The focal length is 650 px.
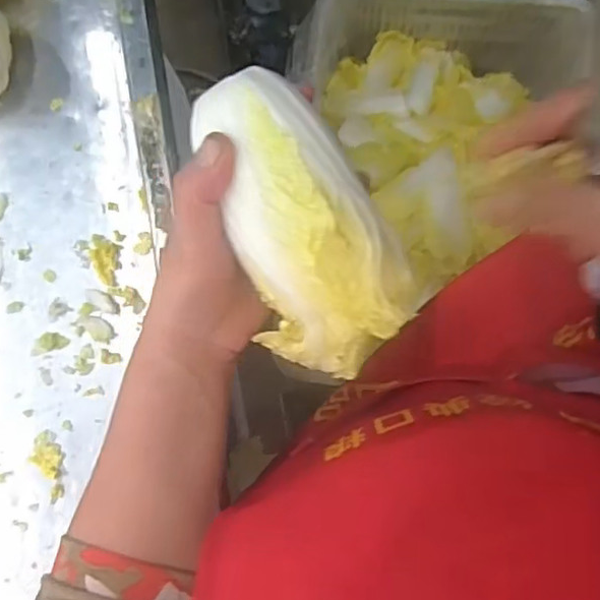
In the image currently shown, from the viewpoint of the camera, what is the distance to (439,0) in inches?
40.34

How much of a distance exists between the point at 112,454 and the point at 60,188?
0.805ft

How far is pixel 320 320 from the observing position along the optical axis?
308mm

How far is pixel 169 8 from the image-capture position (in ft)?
3.536

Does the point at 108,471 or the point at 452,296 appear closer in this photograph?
the point at 108,471

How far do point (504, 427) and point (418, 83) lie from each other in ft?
2.808

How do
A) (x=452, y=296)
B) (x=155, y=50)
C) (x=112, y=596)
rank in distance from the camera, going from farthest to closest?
(x=452, y=296), (x=155, y=50), (x=112, y=596)

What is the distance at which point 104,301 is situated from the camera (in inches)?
19.36

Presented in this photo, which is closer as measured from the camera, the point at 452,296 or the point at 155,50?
the point at 155,50

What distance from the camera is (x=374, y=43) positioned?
3.608ft

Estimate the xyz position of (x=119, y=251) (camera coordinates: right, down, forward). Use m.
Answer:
(-0.138, -0.036, 0.493)

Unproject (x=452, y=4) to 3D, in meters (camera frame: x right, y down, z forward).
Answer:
(0.233, -0.456, 1.020)

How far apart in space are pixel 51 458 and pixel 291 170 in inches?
12.53

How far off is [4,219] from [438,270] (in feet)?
1.953

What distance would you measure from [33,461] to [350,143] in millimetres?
676

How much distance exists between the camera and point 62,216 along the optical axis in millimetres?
495

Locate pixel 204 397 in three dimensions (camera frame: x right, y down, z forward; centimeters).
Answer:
(-5.1, 5.1, 34.1)

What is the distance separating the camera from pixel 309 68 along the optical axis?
0.996 meters

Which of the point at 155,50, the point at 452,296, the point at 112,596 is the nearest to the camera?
the point at 112,596

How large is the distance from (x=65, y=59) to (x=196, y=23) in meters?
0.654

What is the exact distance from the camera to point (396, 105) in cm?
102.6

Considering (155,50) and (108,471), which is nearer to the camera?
(108,471)

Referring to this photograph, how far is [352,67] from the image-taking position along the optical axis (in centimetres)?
107.7
